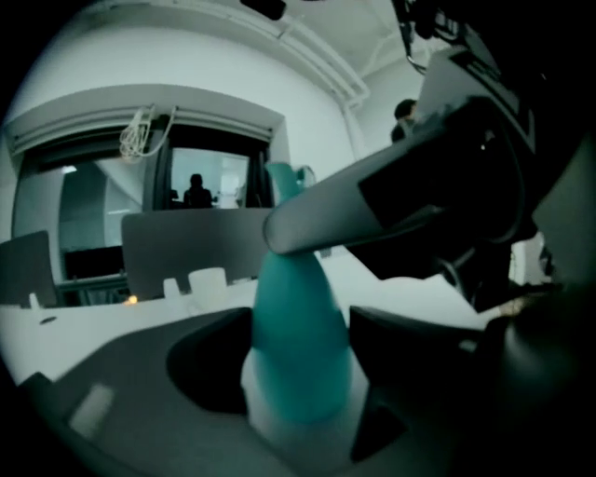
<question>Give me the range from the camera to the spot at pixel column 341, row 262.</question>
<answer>Depth: 625 mm.</answer>
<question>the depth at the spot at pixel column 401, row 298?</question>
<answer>That's 236 mm.</answer>
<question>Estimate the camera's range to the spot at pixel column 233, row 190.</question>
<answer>1008 mm, roughly.</answer>
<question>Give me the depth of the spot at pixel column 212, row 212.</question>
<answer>The depth is 384 mm.</answer>
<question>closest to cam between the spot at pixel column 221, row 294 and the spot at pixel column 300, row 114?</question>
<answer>The spot at pixel column 221, row 294 is the nearer one.</answer>
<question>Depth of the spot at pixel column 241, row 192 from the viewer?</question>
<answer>About 1054 mm.</answer>
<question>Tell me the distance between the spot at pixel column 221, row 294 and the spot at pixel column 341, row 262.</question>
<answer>I'd say 505 mm.</answer>
